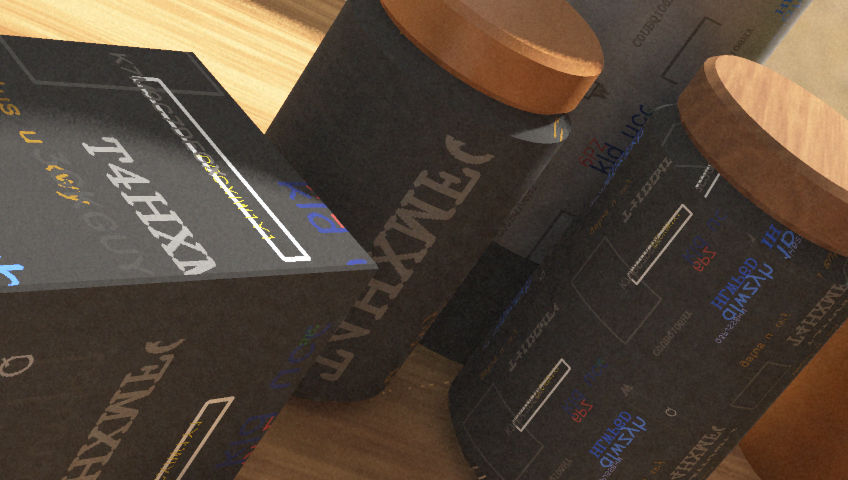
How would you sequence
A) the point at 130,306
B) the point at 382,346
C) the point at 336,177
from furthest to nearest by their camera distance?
the point at 382,346
the point at 336,177
the point at 130,306

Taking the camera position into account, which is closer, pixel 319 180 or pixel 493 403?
pixel 319 180

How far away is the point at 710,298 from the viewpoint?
0.374 meters

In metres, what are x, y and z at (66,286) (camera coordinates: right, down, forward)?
(-0.060, 0.008, 0.264)

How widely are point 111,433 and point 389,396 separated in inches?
5.12

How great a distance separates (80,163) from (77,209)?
0.016 metres

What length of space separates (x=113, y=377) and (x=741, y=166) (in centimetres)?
15.6

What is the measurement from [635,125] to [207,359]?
15.9cm

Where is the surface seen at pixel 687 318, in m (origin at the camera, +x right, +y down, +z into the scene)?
(0.063, 0.019, 0.378)

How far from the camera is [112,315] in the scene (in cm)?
27.9

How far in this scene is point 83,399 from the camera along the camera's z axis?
0.960ft

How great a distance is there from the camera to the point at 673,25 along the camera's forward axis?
1.342 ft

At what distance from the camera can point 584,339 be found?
1.283 feet

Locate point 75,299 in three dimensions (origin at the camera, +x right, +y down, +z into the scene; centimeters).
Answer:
(-5.9, 1.0, 26.8)

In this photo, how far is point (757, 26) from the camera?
415mm

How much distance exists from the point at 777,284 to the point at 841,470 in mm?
143

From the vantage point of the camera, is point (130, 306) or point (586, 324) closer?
point (130, 306)

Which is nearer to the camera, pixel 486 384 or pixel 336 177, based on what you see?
pixel 336 177

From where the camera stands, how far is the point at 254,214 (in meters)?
0.317

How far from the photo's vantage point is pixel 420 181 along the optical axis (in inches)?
14.36

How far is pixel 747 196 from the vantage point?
0.369m

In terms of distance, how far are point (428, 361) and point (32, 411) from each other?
18.3 cm

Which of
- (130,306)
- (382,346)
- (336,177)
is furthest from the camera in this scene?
(382,346)
